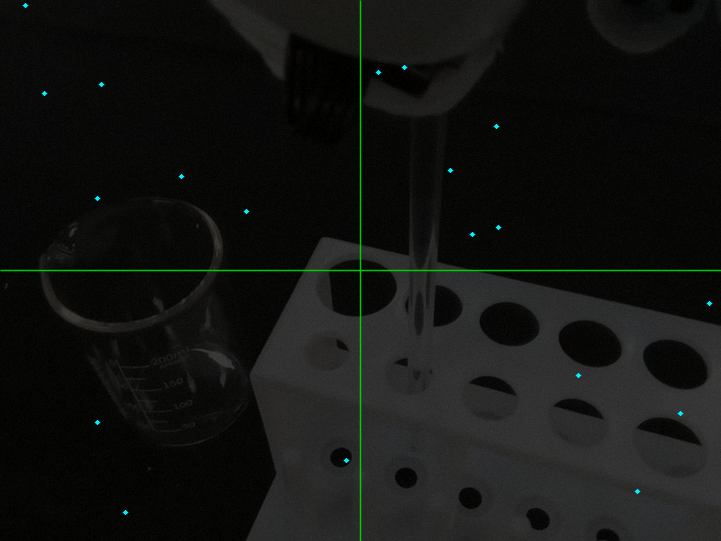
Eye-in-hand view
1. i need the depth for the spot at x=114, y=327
roughly 244 mm
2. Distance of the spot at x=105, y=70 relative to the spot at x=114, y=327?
roughly 343 mm
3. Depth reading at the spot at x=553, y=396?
roughly 233 mm
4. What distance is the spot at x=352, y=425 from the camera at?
roughly 319 mm
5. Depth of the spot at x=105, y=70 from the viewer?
roughly 522 mm
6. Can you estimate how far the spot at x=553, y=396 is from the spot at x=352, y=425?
roughly 114 mm
